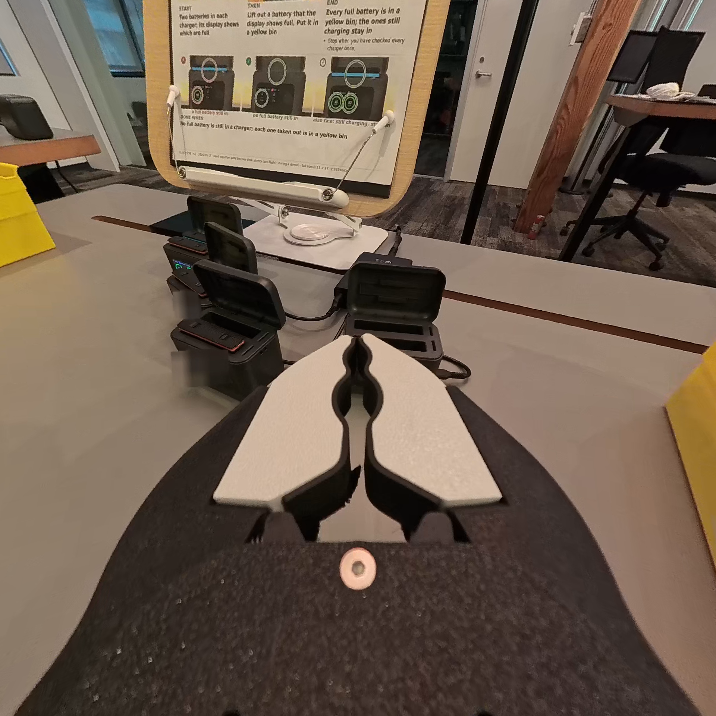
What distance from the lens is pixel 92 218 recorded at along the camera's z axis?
534 millimetres

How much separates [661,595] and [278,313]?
0.929 feet

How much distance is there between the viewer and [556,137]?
1902 mm

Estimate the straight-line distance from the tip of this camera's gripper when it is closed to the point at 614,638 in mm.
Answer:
118

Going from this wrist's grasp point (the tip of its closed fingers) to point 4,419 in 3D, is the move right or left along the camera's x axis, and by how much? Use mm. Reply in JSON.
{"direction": "left", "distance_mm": 270}

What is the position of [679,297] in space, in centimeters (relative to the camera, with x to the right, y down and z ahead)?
(41.4, -7.8, 38.6)

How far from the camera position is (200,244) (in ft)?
1.100

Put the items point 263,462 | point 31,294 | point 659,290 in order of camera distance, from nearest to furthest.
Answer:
point 263,462
point 31,294
point 659,290

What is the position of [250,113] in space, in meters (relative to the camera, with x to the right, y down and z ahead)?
(-0.118, -0.267, 0.329)

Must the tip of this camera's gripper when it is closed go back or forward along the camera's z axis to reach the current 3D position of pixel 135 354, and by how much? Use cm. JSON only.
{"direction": "forward", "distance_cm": 14.1}

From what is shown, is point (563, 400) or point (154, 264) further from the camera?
point (154, 264)

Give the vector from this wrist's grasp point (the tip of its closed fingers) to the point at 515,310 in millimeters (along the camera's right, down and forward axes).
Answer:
(187, -48, 212)

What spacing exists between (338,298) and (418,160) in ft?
14.623

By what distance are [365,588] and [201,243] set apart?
0.377m

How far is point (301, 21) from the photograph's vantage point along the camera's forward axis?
0.292 m

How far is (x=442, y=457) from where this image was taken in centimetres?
7.3

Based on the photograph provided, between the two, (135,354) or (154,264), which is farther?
(154,264)

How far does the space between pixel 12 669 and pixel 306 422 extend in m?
0.194

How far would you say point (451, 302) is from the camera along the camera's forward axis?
1.196ft

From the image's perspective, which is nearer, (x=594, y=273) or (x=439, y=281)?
(x=439, y=281)

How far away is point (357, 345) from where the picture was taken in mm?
123

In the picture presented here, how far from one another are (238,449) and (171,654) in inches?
1.51

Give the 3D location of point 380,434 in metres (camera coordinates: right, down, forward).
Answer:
(0.006, 0.020, 0.079)

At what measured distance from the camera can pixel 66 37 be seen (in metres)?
2.770

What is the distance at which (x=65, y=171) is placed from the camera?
3.199 m

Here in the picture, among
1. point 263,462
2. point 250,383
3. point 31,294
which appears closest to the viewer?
point 263,462

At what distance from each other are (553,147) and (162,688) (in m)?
2.683
